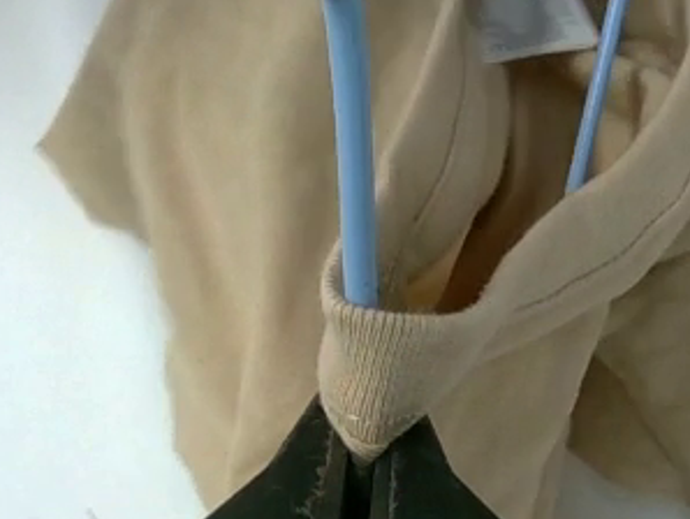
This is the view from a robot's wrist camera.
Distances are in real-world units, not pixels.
The vector from the spot at pixel x=392, y=439 to the spot at pixel x=524, y=110 has a length of 16.0 cm.
The difference in camera distance, the spot at pixel x=577, y=274 minus the spot at pixel x=406, y=320, is 5.5 cm.
From where the picture was taken, the spot at pixel x=392, y=439 is about 11.8 cm away.
Of the spot at pixel x=600, y=422 and the spot at pixel x=137, y=318, the one sitting further away is the spot at pixel x=137, y=318.
The estimated depth of the spot at pixel x=524, y=110 from the camera is 25.6 cm.
From where the picture was taken, the spot at pixel x=12, y=10 is about 42.0 cm away.
